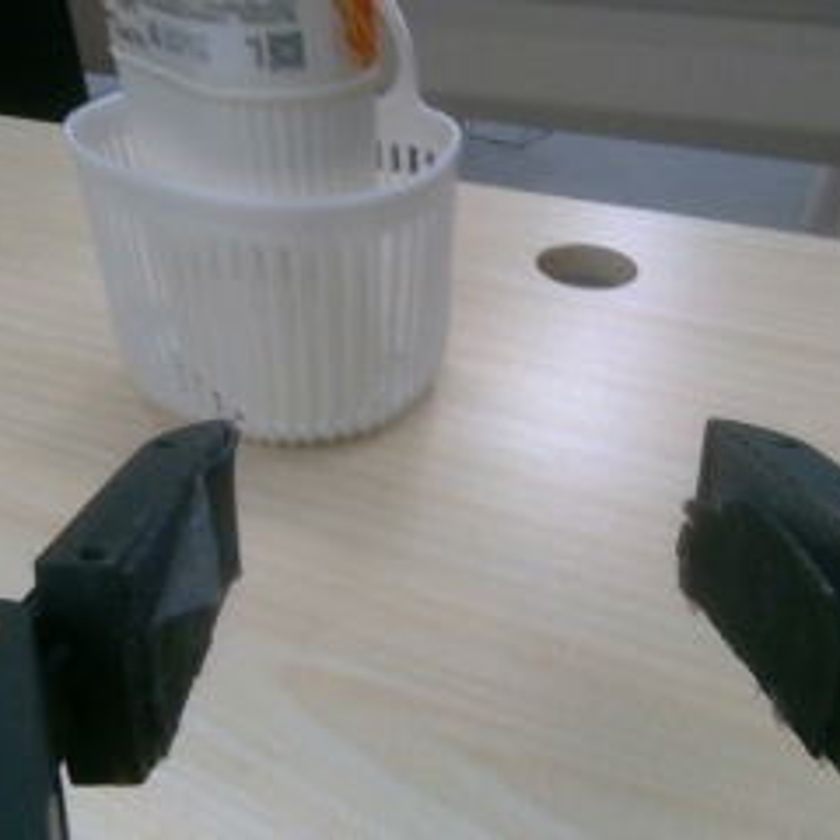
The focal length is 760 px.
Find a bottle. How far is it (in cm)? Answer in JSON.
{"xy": [236, 68], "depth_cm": 19.4}
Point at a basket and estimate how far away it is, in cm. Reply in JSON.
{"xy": [260, 292], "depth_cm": 23.3}
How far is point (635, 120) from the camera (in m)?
1.489
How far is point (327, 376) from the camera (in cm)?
25.0
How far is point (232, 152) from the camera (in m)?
0.210
